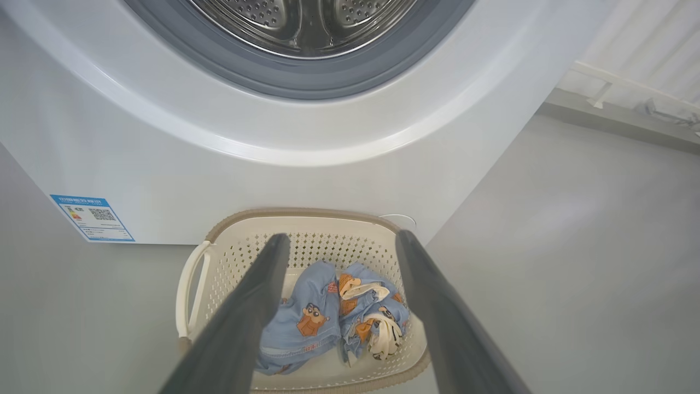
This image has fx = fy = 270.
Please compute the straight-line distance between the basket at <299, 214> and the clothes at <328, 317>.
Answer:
Around 6.1 inches, point to point.
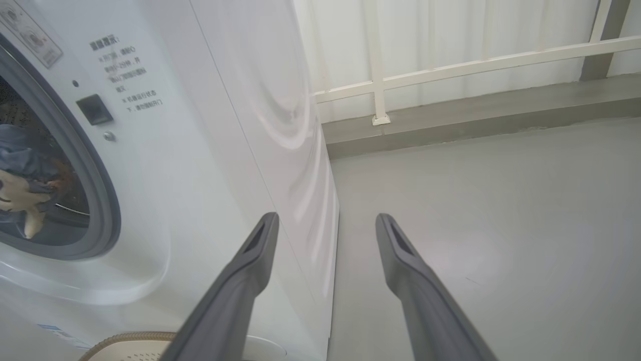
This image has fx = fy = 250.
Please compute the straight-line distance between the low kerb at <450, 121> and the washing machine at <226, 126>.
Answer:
Around 37.8 inches, point to point.
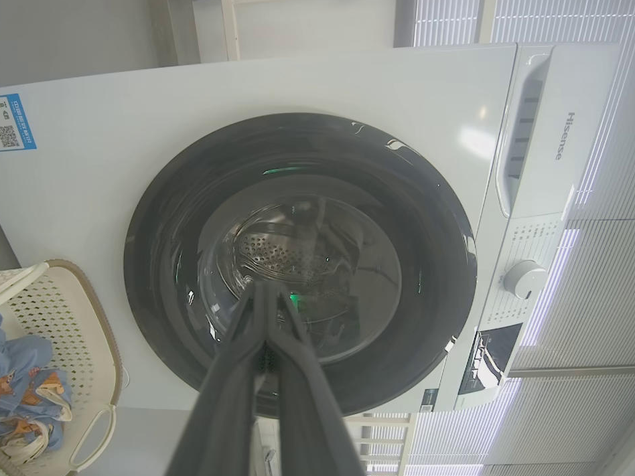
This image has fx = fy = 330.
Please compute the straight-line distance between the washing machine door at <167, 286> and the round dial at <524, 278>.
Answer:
Around 20.0 inches, point to point.
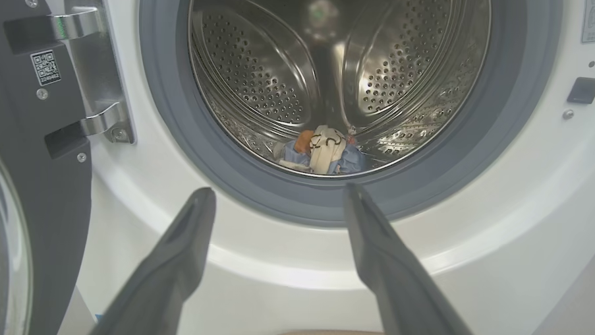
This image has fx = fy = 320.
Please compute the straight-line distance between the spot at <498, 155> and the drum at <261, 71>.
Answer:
Around 17.2 inches, point to point.
